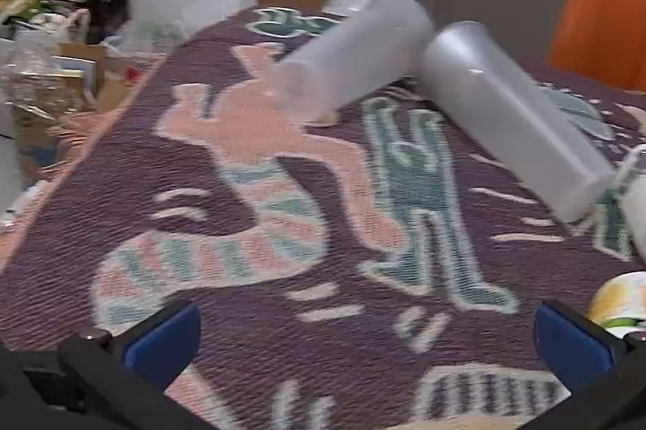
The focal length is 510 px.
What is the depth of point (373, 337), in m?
0.24
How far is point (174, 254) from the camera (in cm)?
25.5
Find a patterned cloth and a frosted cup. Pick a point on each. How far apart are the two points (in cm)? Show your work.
Patterned cloth: at (365, 268), depth ~ 28.1 cm
Frosted cup: at (376, 44), depth ~ 41.0 cm
Offset in the image plane ~ 16.1 cm
Depth offset = 41.0 - 28.1 = 12.9 cm
Straight-line distance = sqrt(offset in the image plane**2 + depth offset**2) = sqrt(16.1**2 + 12.9**2) = 20.6 cm
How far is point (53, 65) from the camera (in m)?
1.02
